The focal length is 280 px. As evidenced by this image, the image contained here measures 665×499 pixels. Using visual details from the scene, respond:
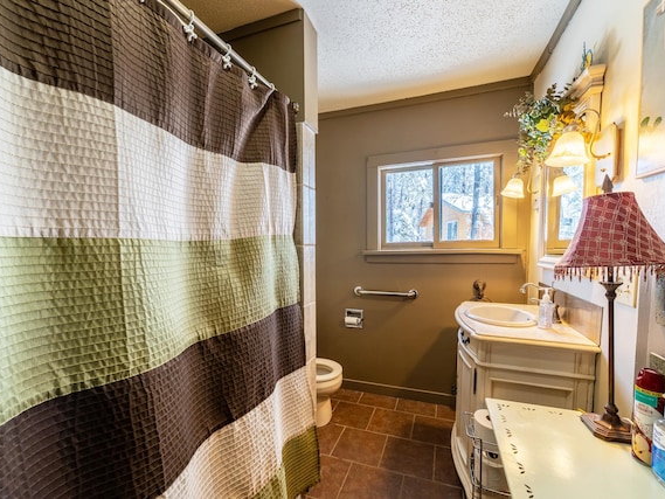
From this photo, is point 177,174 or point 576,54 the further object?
point 576,54

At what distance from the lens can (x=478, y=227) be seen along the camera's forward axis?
6.77 feet

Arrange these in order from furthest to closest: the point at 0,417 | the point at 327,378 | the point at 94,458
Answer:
the point at 327,378, the point at 94,458, the point at 0,417

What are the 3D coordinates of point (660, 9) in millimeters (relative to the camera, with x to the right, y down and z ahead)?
(912, -664, 762)

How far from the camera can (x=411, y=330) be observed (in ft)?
7.17

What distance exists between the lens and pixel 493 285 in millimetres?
1985

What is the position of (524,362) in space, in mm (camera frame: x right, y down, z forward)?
(820, 482, 1188)

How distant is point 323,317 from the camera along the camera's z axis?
8.13 feet

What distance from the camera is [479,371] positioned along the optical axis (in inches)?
50.1

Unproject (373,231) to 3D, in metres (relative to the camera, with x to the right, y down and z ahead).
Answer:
(0.34, -0.14, 2.29)

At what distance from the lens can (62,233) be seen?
0.52 m

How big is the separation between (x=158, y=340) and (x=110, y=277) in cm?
18

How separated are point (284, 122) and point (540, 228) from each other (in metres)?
1.58

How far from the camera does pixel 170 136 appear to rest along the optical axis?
2.39 feet

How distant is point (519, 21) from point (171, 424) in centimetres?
219

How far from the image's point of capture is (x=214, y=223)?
873mm

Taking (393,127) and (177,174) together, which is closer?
(177,174)

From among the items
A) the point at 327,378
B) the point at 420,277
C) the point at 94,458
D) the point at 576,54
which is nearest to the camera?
the point at 94,458

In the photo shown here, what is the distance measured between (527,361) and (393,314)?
112cm

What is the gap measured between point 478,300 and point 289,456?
59.8 inches

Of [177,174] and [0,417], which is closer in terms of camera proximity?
[0,417]

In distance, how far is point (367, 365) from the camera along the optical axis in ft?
7.65

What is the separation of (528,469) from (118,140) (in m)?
1.19
